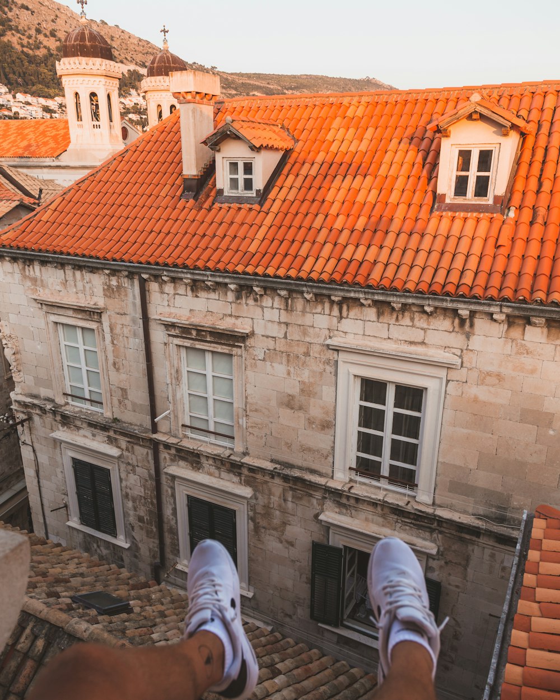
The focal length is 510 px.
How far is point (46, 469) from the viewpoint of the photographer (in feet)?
38.8

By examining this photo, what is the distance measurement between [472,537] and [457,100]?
24.1ft

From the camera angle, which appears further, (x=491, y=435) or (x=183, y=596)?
(x=183, y=596)

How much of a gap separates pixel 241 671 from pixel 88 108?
37.8m

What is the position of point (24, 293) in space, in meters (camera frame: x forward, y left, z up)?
(10.61, 5.30, 1.18)

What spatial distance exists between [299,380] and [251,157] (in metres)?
3.98

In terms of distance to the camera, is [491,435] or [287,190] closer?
[491,435]

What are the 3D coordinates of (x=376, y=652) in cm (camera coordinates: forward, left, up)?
(873, -165, -516)

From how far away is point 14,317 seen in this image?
10.9m

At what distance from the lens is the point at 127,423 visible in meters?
10.2

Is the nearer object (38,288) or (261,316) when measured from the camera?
(261,316)

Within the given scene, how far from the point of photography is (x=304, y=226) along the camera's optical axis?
26.8 feet

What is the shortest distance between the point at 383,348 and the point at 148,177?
6357 mm

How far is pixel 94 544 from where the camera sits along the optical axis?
1159 cm

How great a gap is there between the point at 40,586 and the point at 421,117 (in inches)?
386

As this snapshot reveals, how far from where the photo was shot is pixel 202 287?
854 cm

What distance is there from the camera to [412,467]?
25.5ft

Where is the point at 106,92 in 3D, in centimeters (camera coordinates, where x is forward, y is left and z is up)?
(3353, 1140, 1690)

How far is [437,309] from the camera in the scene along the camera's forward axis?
22.4 feet

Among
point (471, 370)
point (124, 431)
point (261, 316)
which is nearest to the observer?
point (471, 370)

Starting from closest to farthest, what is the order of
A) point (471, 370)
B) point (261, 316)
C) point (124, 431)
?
1. point (471, 370)
2. point (261, 316)
3. point (124, 431)

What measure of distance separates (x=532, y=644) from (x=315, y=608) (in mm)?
5410

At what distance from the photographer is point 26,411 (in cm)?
1152
